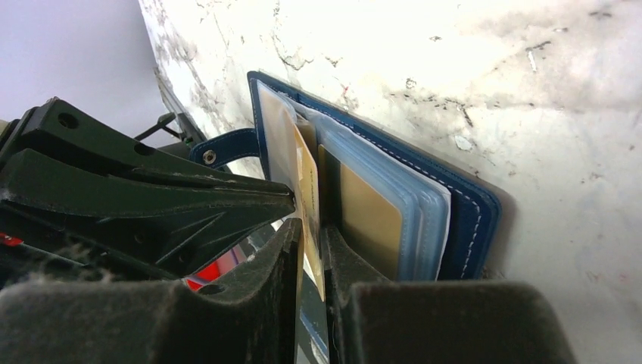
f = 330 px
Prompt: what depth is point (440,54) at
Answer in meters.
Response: 0.084 meters.

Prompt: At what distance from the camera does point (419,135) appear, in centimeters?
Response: 9.9 centimeters.

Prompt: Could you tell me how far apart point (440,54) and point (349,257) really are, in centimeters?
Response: 6.0 centimeters.

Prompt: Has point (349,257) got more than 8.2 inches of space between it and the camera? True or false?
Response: False.

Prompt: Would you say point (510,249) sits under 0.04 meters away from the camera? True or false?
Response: False.

